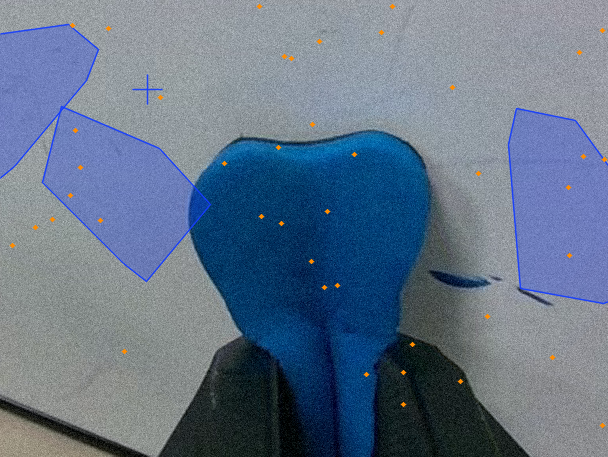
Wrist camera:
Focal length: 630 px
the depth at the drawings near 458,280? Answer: Roughly 101 millimeters.
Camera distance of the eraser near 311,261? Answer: Roughly 85 millimeters.
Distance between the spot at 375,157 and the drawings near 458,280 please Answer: Roughly 30 millimeters.
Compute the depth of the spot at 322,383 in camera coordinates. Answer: Roughly 85 millimeters.
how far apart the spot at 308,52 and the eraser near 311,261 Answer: Roughly 30 millimeters.
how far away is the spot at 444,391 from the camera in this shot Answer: Roughly 76 millimeters.
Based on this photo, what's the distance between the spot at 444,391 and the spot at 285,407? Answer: Roughly 22 millimeters.
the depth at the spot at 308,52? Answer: Roughly 90 millimeters.
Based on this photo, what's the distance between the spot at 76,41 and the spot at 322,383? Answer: Roughly 63 millimeters.
